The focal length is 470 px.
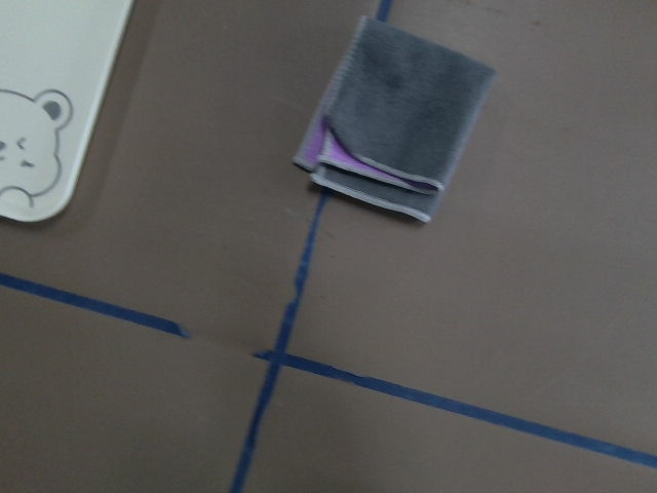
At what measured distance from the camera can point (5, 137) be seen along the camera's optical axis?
1.280 feet

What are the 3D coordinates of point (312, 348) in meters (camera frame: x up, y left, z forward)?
(-0.085, 0.014, 0.388)

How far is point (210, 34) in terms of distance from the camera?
39.4 centimetres

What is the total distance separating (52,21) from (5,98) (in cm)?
7.5

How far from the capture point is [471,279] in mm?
389

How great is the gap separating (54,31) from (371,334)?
36.2cm

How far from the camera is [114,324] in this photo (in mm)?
389

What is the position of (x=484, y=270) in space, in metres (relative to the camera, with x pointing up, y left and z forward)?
(-0.021, -0.126, 0.389)

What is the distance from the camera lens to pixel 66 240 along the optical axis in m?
0.390

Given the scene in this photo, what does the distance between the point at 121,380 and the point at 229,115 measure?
0.235 metres

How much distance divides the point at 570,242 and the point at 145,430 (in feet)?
1.247

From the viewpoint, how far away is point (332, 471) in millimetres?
386

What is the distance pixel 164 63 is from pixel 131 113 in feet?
0.164

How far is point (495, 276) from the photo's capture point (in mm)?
389

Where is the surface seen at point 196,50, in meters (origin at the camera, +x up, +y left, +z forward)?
(0.161, 0.110, 0.394)

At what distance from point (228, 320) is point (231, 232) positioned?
7.2cm

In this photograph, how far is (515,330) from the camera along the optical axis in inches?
15.28

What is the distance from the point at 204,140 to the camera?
392mm
